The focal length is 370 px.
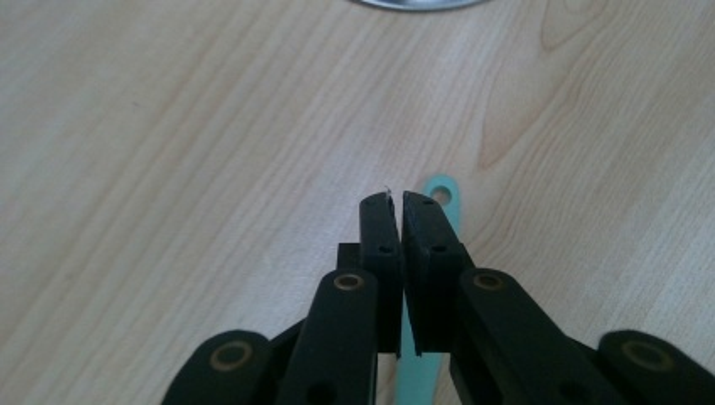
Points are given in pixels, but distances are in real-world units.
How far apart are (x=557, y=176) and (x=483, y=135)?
0.105 ft

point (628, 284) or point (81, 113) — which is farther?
point (81, 113)

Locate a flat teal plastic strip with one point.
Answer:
(444, 196)

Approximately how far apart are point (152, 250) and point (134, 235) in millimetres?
11

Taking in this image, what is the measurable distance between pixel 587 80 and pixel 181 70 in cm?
17.3

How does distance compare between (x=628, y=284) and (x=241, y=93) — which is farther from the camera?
(x=241, y=93)

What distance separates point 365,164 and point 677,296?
0.122 metres

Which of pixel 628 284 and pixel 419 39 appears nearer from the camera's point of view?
pixel 628 284

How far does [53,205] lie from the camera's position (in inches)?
6.35

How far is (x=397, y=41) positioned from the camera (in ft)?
0.510

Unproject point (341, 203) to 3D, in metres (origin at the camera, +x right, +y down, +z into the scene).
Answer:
(-0.007, 0.000, 0.147)

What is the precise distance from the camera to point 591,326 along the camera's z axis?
5.13 inches

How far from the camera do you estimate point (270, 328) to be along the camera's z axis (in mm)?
143

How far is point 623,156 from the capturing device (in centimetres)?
13.8

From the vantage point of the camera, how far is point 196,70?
0.164 meters

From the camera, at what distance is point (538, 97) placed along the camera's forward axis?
14.5cm

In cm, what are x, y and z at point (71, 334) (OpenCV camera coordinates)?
(-11.9, 5.5, 15.1)

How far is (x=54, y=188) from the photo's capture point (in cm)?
16.3
